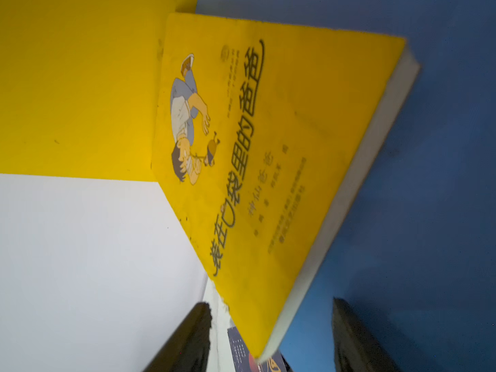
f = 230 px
Q1. Seen in the photo, is the yellow cartoon book at pixel (280,101) positioned left or right of the blue board at pixel (462,263)?
A1. left

Q2. The yellow cartoon book at pixel (280,101) won't move. To reach it, does the blue board at pixel (462,263) go up or down in the image?
A2. up

Q3. In terms of distance from the camera, is the blue board at pixel (462,263) closer or farther than the yellow cartoon book at pixel (280,101)?
A3. closer

